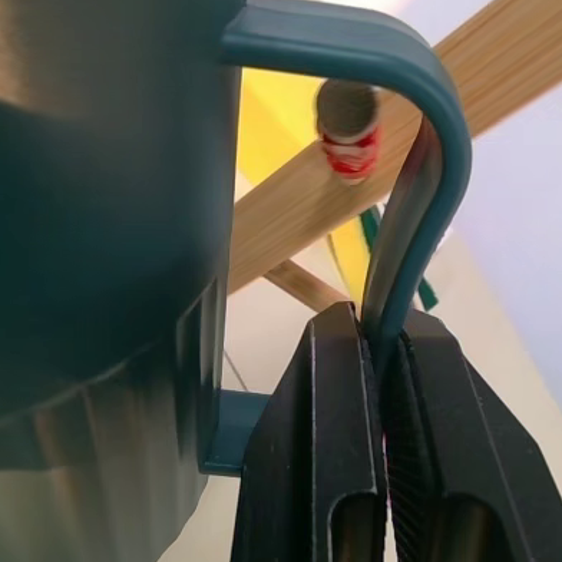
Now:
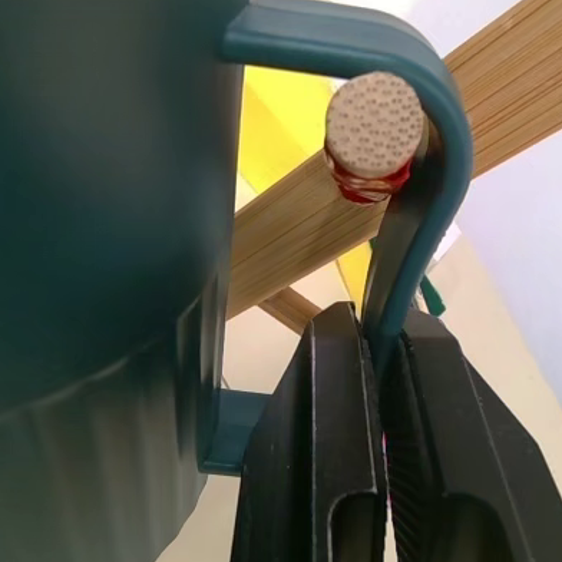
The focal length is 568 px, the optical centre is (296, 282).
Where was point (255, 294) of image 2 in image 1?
[256, 270]
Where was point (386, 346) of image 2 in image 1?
on the gripper
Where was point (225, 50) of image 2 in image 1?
on the gripper
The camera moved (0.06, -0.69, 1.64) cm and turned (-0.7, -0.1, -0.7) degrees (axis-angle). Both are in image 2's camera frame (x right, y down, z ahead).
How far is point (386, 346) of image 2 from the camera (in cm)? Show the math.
Same point in image 1: it moves with the camera, so can't triangulate
Depth ~ 7.9 cm
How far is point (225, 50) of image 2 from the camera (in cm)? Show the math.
Same point in image 1: it moves with the camera, so can't triangulate
Depth ~ 6.5 cm
